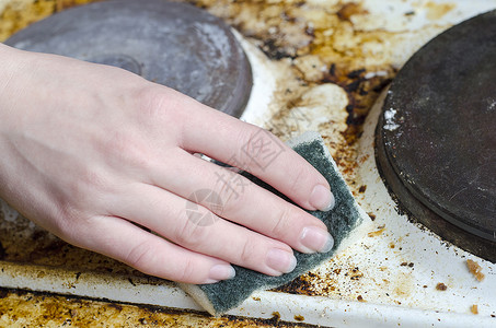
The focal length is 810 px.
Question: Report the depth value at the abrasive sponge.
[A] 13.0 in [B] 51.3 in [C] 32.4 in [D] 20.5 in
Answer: [A] 13.0 in

